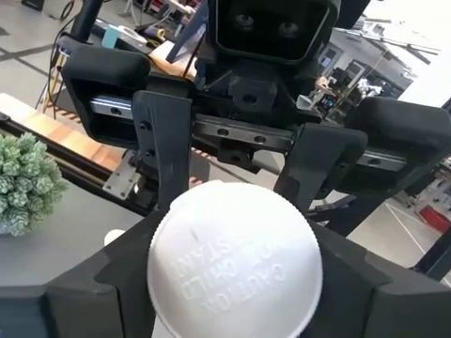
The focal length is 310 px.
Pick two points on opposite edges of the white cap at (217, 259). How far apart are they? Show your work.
Real size ≈ 4.5 cm
Edges: (147, 259), (321, 259)
Size in the image = 321 − 147 = 174 px
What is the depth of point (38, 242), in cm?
45.9
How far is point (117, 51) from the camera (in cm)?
14.9
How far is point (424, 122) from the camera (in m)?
0.135
